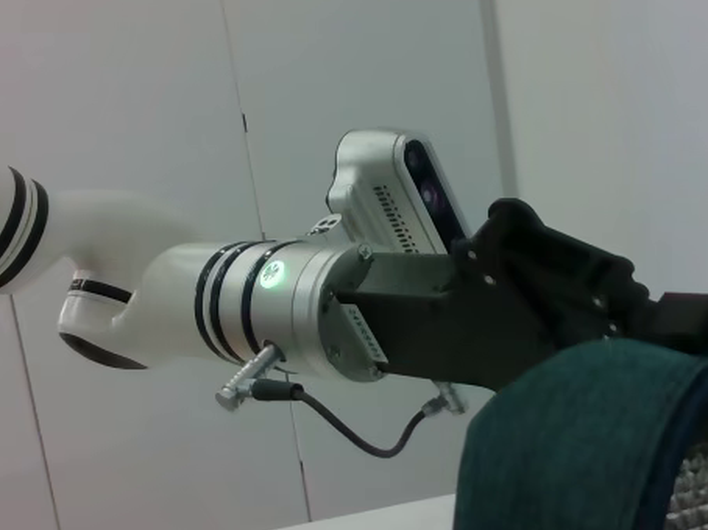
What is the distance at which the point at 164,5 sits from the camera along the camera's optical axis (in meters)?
1.087

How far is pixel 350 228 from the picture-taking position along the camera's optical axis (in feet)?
1.358

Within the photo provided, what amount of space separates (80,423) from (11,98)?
370mm

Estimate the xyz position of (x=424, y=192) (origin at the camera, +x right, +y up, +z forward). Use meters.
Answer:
(0.030, 0.031, 0.405)

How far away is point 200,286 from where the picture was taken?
415mm

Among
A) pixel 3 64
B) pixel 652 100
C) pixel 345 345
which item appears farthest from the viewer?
pixel 3 64

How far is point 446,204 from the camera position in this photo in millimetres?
414

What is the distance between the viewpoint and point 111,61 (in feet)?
3.559

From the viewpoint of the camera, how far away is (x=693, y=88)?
29.25 inches

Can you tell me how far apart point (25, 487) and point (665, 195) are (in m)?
0.774

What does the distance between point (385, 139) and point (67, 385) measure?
79.7cm

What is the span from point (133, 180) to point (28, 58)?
16.8 centimetres

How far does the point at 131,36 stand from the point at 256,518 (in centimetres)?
57.6

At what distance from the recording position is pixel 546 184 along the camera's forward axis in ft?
3.436

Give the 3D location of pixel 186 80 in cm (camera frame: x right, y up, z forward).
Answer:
(-18.9, 20.8, 109.5)

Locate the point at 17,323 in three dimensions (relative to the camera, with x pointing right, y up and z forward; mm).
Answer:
(-377, -67, 1089)

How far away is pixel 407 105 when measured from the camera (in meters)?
1.127

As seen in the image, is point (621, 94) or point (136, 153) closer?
point (621, 94)

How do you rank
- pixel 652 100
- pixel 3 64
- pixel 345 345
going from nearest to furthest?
pixel 345 345 < pixel 652 100 < pixel 3 64

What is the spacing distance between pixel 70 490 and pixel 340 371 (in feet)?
2.727

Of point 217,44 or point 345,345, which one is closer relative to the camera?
point 345,345

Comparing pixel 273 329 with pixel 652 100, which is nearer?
pixel 273 329

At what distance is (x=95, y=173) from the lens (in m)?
1.090
